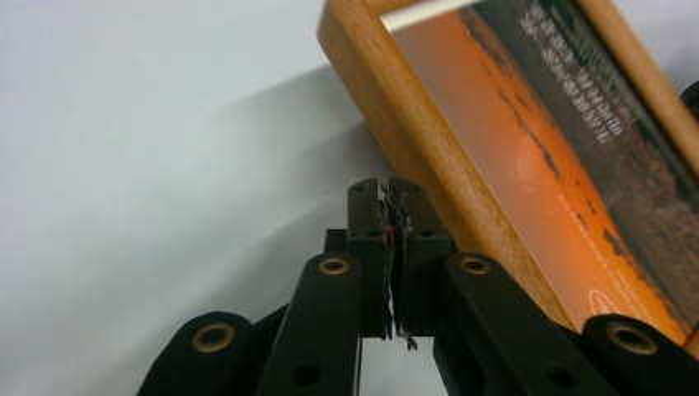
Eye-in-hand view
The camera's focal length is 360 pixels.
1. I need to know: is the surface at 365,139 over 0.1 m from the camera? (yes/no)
yes
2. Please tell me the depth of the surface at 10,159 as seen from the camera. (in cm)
About 13.3 cm from the camera.
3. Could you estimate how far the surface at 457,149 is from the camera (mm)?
105 mm.
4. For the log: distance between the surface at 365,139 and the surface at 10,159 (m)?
About 0.137 m.
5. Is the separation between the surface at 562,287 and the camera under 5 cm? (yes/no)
no
